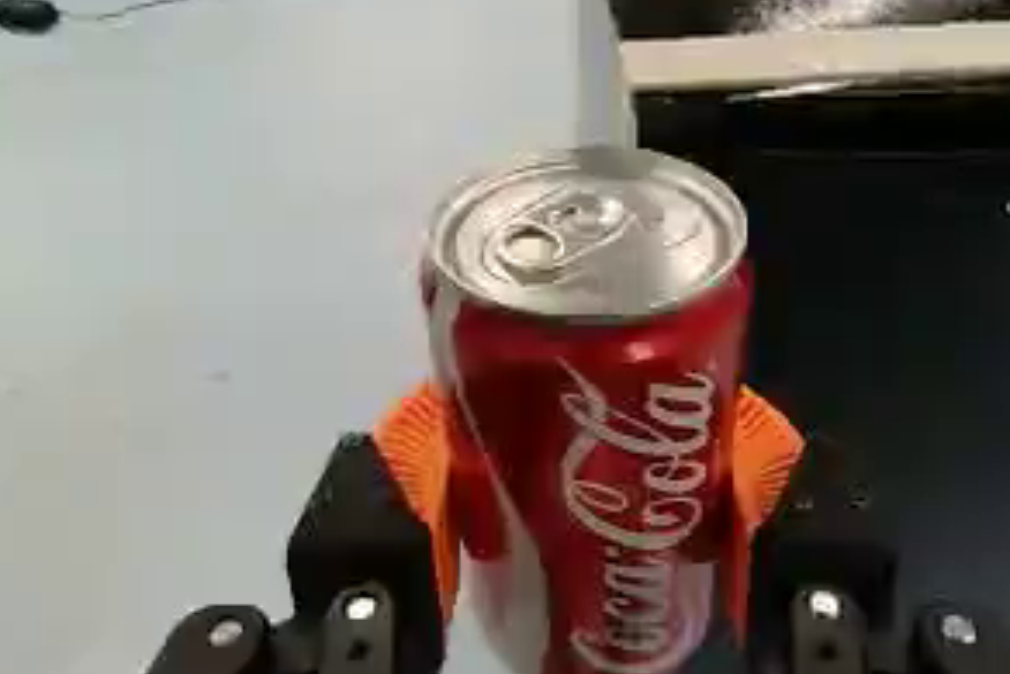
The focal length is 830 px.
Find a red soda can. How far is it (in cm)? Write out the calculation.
Location: (603, 489)
Edge pixels: (454, 421), (731, 421)
Size in the image = 731 - 454 = 277 px
Actual size ≈ 5.1 cm
Depth = focal length * actual size / size in the image = 830 * 5.1 / 277 = 15.3 cm
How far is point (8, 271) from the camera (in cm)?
148.4
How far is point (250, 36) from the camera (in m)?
2.215
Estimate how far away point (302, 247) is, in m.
1.541
